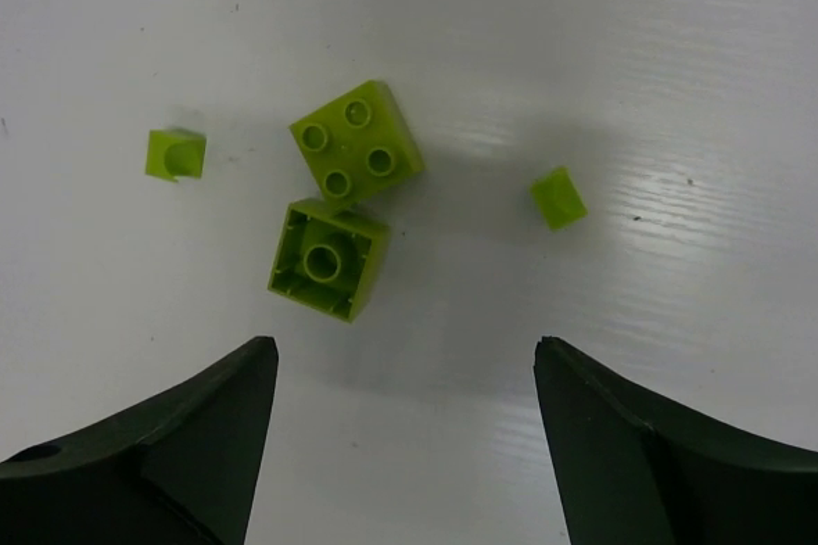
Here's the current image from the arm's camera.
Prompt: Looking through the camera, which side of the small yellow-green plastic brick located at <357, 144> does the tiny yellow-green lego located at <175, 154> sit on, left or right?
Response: left

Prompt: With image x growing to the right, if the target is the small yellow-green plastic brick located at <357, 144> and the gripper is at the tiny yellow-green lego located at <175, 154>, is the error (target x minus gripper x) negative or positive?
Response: positive

